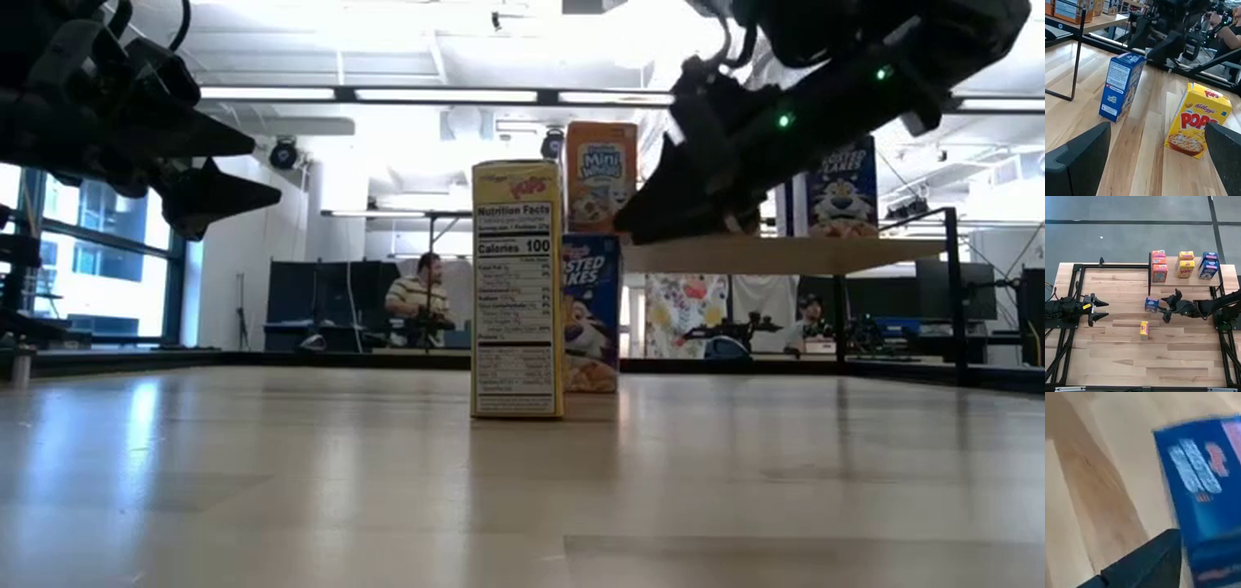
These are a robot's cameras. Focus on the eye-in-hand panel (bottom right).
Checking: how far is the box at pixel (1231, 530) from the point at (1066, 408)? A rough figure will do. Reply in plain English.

Straight line: 34 cm.

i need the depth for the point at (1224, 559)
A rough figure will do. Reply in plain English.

Around 11 cm.

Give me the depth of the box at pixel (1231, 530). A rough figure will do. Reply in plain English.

11 cm.

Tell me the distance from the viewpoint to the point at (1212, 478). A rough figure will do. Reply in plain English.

I'd say 13 cm.

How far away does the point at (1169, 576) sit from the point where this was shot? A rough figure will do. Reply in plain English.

9 cm.

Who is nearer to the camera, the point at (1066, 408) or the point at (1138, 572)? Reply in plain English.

The point at (1138, 572) is the nearer one.

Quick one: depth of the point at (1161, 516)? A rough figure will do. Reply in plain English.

About 29 cm from the camera.

